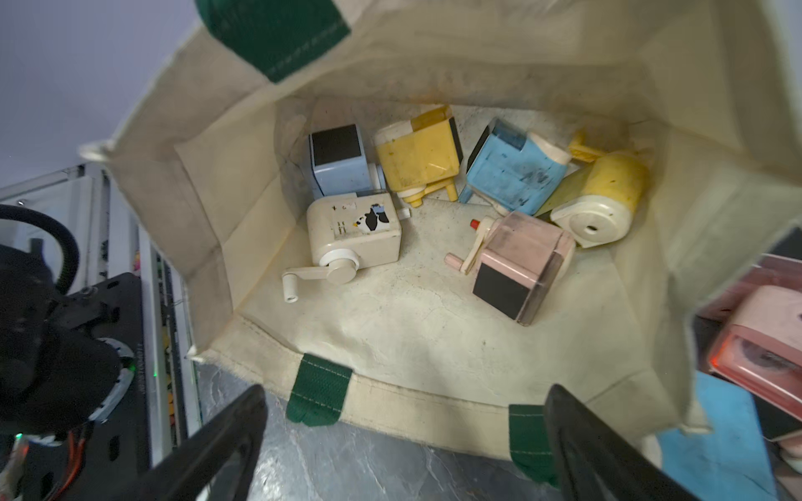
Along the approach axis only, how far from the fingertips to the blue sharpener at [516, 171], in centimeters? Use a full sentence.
Moving straight along its axis, the tool tip reaches the level of the blue sharpener at [516, 171] after 19.6 centimeters.
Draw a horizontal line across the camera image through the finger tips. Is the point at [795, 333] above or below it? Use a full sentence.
The point at [795, 333] appears above the finger tips in the camera image.
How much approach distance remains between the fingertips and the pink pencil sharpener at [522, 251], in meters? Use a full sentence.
Looking down the gripper's axis, the fingertips are behind the pink pencil sharpener at [522, 251] by 0.137 meters.
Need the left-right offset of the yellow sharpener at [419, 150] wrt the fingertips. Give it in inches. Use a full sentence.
The horizontal offset in the image from the tool tip to the yellow sharpener at [419, 150] is 0.6 inches right.
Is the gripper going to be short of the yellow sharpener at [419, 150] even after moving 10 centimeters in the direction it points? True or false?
True.
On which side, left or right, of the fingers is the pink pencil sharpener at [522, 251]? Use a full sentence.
The lateral correction needed for the pink pencil sharpener at [522, 251] is to the right.
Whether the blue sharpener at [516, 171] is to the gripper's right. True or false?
True.
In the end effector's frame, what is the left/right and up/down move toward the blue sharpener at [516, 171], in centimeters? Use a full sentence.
The in-plane displacement from the gripper axis to the blue sharpener at [516, 171] amounts to 10.2 centimeters right and 2.9 centimeters up.
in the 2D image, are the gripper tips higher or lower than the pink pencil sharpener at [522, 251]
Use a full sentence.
In the 2D image, the gripper tips appear lower than the pink pencil sharpener at [522, 251].
